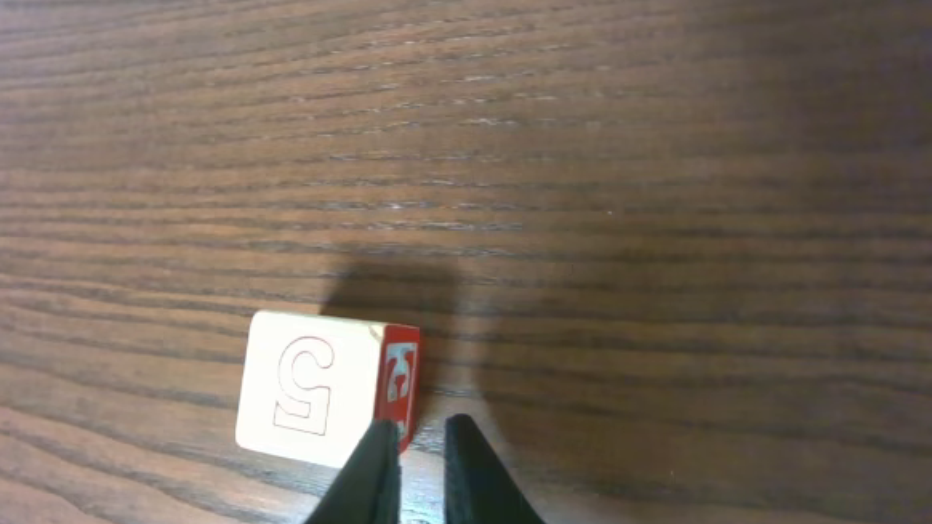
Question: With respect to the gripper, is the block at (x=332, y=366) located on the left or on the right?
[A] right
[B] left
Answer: [B] left

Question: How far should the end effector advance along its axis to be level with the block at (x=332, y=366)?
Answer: 15 millimeters

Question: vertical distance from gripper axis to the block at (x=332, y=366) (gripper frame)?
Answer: 10 millimeters up

